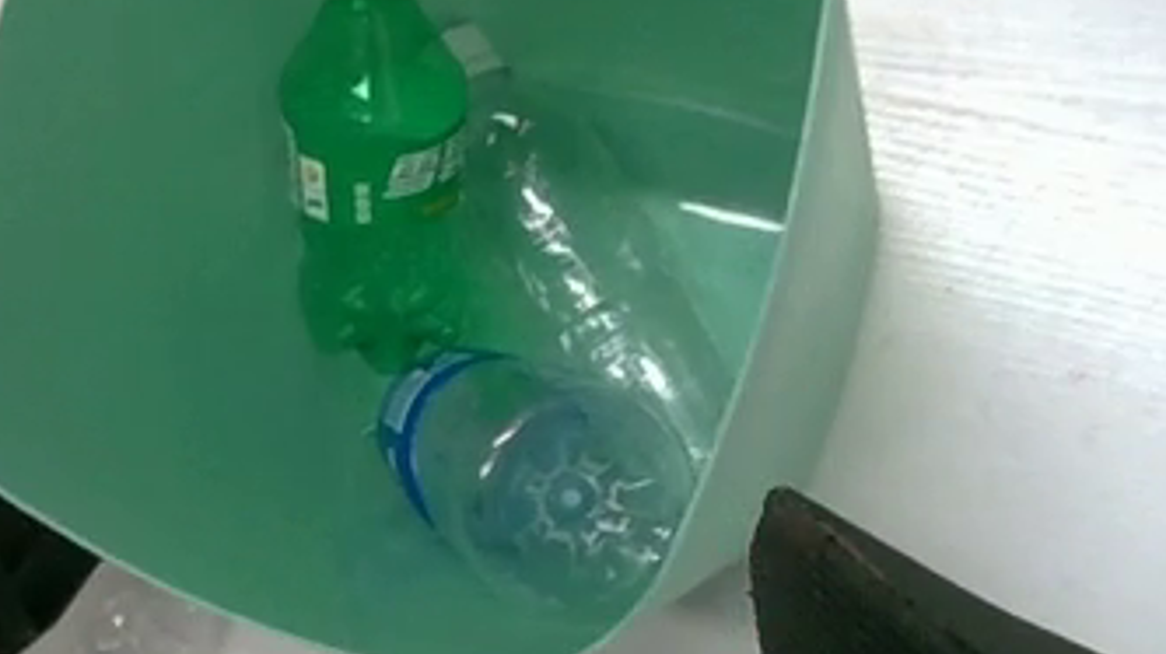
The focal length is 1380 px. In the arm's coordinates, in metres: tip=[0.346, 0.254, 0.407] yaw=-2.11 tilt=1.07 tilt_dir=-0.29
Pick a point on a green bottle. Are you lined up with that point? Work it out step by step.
Green bottle: pixel (369, 89)
Going straight down, the gripper lands at: (817, 534)
Gap right in the image ≈ -0.112 m
Gap up in the image ≈ 0.136 m
Image right, in the arm's axes = (cos(yaw), sin(yaw)) = (cos(-2.11), sin(-2.11)) = (-0.513, -0.858)
Image up, in the arm's axes = (-sin(yaw), cos(yaw)) = (0.858, -0.513)
Move = gap right * image right + gap up * image up = -0.112 * (-0.513, -0.858) + 0.136 * (0.858, -0.513) = (0.174, 0.026) m
Target = tip + move = (0.346, 0.254) + (0.174, 0.026) = (0.520, 0.280) m
Length of the move = sqrt(0.174^2 + 0.026^2) = 0.176 m
Lined up (within 0.02 m)? 0.176 >= 0.02, so no
